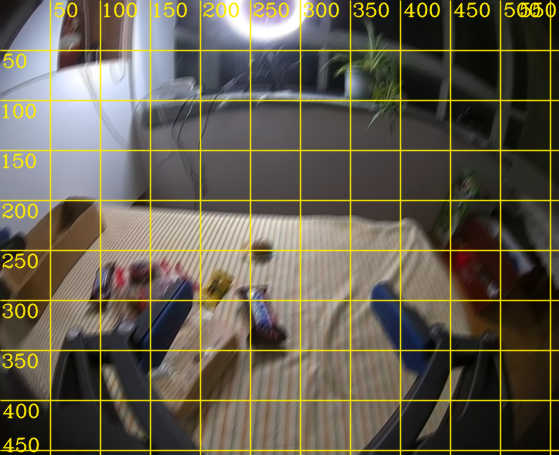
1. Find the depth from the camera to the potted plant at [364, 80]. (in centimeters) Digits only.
51.3
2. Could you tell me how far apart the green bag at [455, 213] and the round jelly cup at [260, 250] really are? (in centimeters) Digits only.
77.3
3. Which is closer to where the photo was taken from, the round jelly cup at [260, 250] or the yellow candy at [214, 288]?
yellow candy
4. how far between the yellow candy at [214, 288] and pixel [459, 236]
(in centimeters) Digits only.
88.0
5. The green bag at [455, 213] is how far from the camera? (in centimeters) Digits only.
62.6
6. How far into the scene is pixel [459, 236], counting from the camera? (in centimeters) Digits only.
63.7
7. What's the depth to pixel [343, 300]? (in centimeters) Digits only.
23.6
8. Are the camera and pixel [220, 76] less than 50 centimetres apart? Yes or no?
no
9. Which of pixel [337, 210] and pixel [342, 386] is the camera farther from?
pixel [337, 210]
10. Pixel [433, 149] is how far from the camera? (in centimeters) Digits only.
56.5
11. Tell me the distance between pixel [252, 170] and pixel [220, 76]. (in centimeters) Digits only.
94.5
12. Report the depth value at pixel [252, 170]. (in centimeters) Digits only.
65.7
